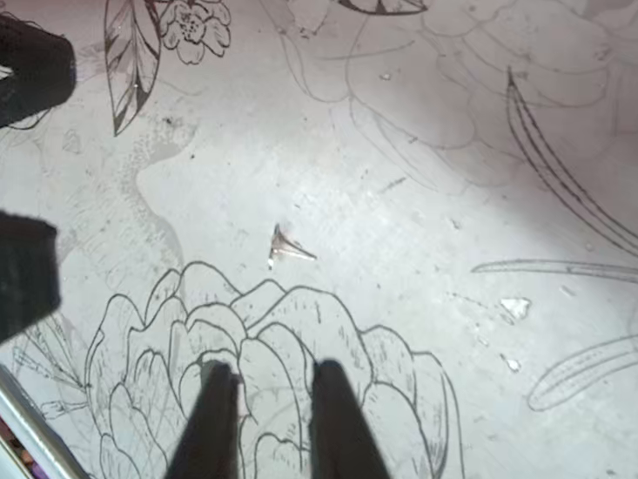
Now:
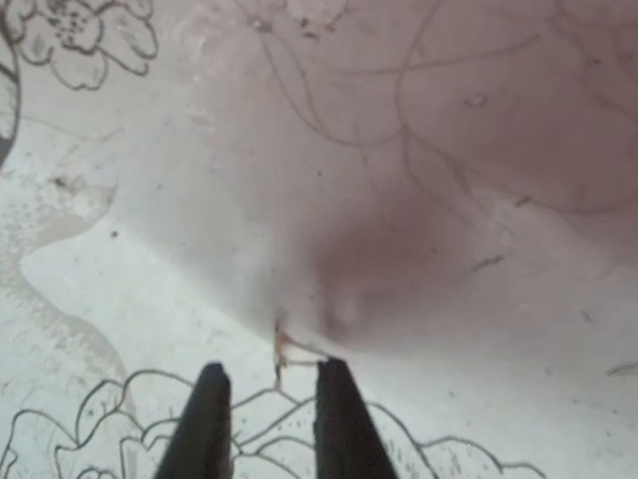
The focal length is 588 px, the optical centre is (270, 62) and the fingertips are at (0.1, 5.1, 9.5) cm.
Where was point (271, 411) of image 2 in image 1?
[268, 299]
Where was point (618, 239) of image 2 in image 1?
[466, 167]
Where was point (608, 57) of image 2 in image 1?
[449, 53]
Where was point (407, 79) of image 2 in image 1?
[351, 63]
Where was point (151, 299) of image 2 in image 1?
[206, 204]
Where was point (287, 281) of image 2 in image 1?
[284, 193]
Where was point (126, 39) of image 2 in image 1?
[215, 36]
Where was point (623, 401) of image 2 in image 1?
[484, 295]
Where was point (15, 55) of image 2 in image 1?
[160, 43]
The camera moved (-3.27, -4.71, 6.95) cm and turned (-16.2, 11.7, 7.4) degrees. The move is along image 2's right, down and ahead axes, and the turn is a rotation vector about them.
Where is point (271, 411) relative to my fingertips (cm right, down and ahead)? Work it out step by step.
In image 1: (268, 299)
Lens distortion: small
With the camera's turn undone = (268, 299) rotated by (16.2, -11.7, -7.4) degrees = (169, 129)
Disparity in y = 129 - 411 = -282 px
Pixels from centre = 129 - 62 = 67 px
Depth = (focal length * move down - pixels from centre * move ahead) / disparity = (588 * (-4.71) - 67 * 6.95) / (-282) = (-2769.48 - 465.65) / (-282) = -3235.13 / (-282) = 11.5 cm
Right of the camera ≈ 0.0 cm
Down from the camera ≈ 6.4 cm
Offset = (right, down, depth) - fingertips = (0.0, 6.4, 11.5) - (0.1, 5.1, 9.5) = (-0.1, 1.3, 2.0) cm
Would closing now pinch that exact spot? no
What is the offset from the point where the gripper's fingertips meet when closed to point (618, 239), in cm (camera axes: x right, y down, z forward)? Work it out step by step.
In image 1: (466, 167)
Lens distortion: small
With the camera's turn undone = (466, 167) rotated by (16.2, -11.7, -7.4) degrees = (339, -19)
Disparity in x = 339 - 618 = -279 px
Pixels from centre = 339 - 270 = 69 px
Depth = (focal length * move right - pixels from centre * move ahead) / disparity = (588 * (-3.27) - 69 * 6.95) / (-279) = (-1922.76 - 479.55) / (-279) = -2402.31 / (-279) = 8.6 cm
Right of the camera ≈ 5.1 cm
Down from the camera ≈ 2.4 cm
Offset = (right, down, depth) - fingertips = (5.1, 2.4, 8.6) - (0.1, 5.1, 9.5) = (5.0, -2.7, -0.9) cm
Would closing now pinch that exact spot? no
